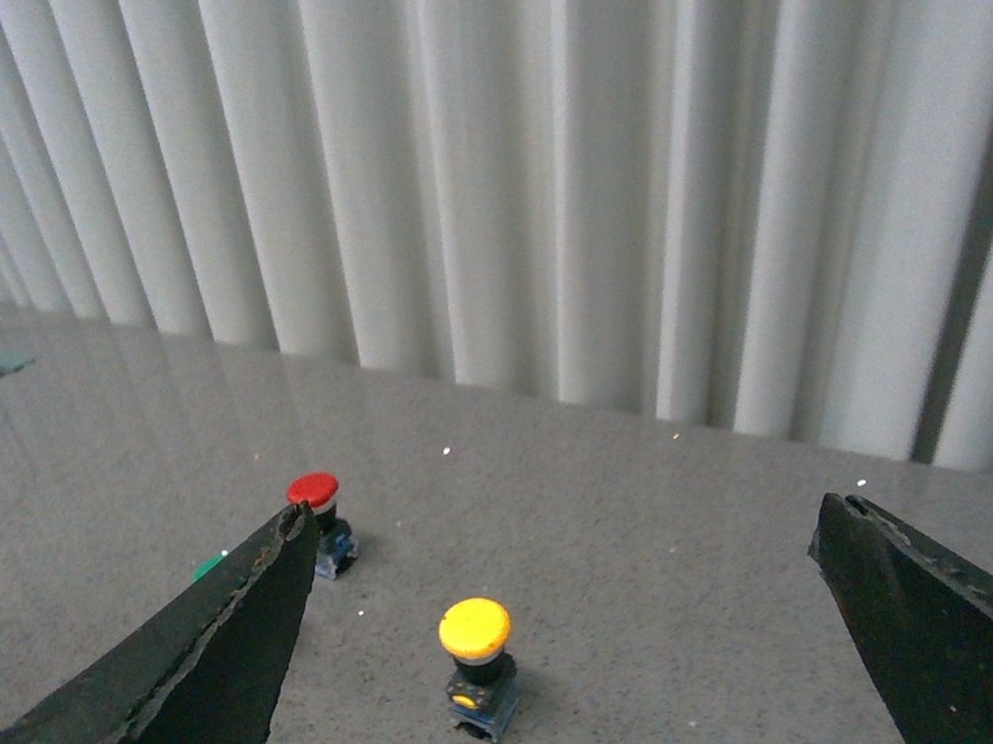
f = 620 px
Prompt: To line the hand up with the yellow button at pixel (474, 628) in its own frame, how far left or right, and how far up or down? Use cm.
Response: Shift 2.1cm left and 20.8cm down.

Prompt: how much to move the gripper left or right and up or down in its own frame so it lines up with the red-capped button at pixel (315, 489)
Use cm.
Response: The gripper should go 14.4cm left and 23.0cm down.

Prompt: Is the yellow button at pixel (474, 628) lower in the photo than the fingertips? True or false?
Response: True.

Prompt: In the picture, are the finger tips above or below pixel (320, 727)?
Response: The finger tips appear above pixel (320, 727) in the picture.

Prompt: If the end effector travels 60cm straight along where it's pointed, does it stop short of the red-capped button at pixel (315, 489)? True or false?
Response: false

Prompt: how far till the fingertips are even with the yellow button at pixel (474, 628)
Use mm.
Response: Estimated 140mm.

